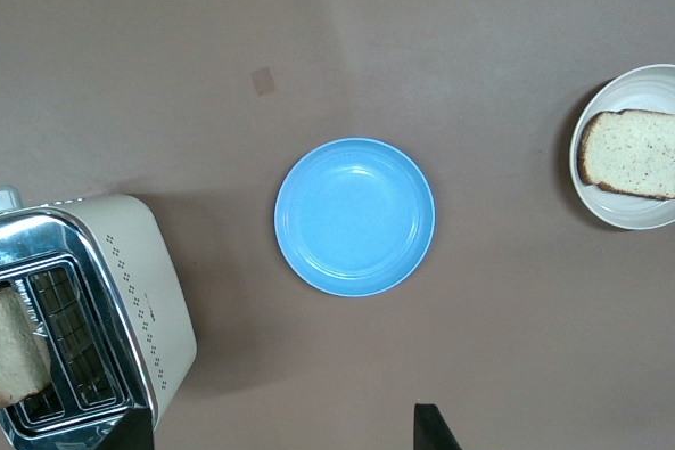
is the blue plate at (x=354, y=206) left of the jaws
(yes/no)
No.

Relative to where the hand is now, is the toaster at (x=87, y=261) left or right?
Left.

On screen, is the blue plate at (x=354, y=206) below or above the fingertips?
Above.

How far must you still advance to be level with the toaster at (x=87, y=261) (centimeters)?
22.9 cm.

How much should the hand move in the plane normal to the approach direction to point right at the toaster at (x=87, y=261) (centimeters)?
Left by 19.2 cm, then up by 3.1 cm.

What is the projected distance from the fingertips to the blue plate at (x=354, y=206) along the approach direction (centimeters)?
40.4 cm.

